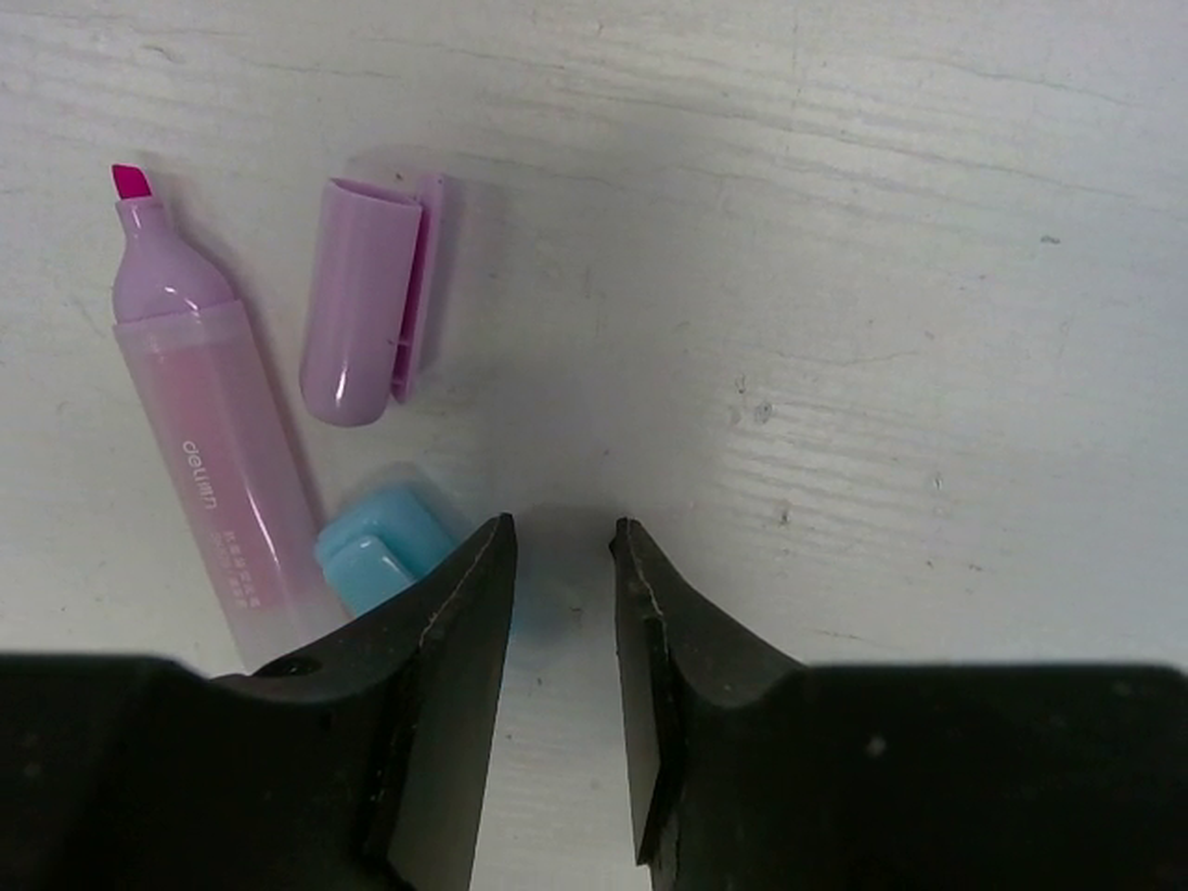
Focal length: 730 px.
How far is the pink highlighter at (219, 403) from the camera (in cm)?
13.5
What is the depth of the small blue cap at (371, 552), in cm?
14.0
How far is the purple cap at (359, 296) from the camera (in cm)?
12.2
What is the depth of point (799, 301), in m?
0.133
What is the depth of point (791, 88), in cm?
12.2
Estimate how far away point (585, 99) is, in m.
0.124
